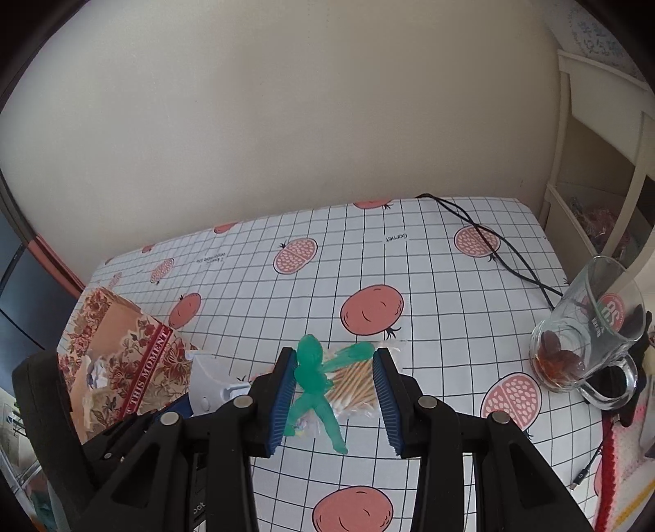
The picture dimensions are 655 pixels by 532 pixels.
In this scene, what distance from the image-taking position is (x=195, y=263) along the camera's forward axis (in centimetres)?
42.0

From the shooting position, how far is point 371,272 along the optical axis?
0.309 m

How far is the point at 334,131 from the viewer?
35.8 cm

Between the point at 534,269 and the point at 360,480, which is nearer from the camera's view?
the point at 360,480

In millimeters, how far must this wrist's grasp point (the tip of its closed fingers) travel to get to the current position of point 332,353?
132

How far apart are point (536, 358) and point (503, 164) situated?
351 millimetres

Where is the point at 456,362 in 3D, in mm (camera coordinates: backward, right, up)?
(-217, 122, -76)

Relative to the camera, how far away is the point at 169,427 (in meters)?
0.056

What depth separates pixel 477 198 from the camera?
0.345 m

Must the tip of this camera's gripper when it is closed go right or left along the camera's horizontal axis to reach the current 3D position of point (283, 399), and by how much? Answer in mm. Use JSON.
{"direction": "left", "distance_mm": 19}

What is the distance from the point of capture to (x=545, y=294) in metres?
0.215

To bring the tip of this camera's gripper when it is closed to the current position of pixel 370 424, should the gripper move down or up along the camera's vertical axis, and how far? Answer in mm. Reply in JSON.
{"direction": "down", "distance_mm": 92}

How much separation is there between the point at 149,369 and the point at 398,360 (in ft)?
0.862

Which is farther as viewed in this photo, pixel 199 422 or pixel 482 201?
pixel 482 201

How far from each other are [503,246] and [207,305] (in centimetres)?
43.6

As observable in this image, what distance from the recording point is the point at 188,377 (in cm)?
25.4

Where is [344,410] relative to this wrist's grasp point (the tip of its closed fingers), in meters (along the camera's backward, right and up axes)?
(-0.063, 0.009, -0.069)

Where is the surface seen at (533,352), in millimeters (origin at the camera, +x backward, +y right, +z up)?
(-185, 202, -68)

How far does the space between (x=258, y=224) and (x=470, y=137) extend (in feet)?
1.337

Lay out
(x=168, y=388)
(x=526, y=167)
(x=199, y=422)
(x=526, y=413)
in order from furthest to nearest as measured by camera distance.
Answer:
(x=526, y=167) > (x=168, y=388) > (x=526, y=413) > (x=199, y=422)

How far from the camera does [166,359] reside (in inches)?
8.73

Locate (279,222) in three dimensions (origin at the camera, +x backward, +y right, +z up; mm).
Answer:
(-419, -92, 109)

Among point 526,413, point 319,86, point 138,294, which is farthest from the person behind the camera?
point 138,294

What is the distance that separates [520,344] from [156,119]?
693mm

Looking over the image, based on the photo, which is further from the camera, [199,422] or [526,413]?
[526,413]

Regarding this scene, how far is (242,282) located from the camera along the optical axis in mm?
356

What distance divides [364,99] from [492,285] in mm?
323
